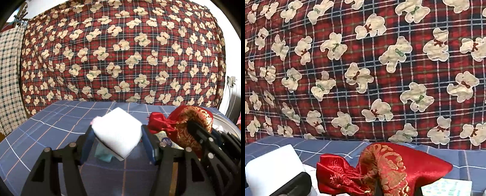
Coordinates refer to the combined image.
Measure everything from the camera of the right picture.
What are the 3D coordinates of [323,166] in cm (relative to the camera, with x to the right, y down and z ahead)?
(-3.4, 5.2, 14.9)

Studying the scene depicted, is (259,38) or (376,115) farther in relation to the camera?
(259,38)

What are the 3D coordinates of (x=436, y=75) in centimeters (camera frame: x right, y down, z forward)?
(15.7, -5.5, 43.6)

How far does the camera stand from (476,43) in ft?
1.294

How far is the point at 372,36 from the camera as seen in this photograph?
46.0cm

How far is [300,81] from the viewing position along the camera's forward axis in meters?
0.555

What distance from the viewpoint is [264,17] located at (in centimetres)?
57.3

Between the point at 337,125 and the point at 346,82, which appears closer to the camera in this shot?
the point at 346,82

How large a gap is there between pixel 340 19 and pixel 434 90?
11.37 inches

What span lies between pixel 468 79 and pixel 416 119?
0.157 metres

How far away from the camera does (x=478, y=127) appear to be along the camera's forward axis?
0.431 meters

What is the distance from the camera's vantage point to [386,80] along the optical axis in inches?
18.67

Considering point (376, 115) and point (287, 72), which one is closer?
point (376, 115)

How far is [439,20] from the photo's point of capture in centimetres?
40.8

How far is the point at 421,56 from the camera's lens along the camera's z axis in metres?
0.438

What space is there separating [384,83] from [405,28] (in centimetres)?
13.6

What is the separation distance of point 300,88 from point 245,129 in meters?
0.385
